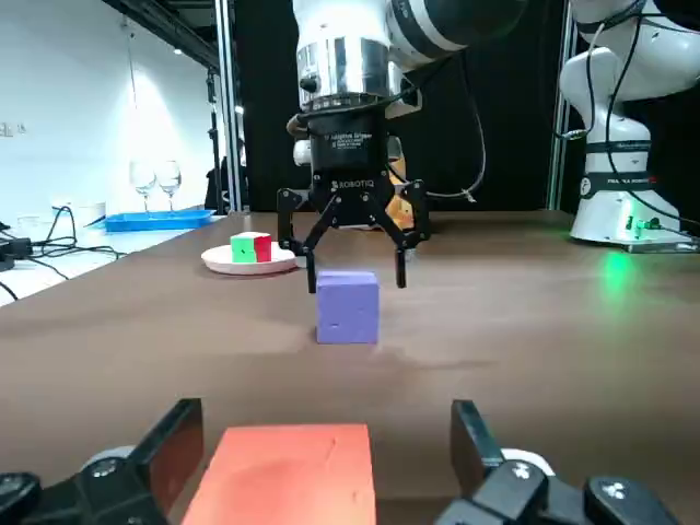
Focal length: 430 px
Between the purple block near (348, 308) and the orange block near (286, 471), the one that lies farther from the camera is the purple block.
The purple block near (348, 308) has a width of 6.1 centimetres.
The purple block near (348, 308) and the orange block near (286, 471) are 25.6 centimetres apart.
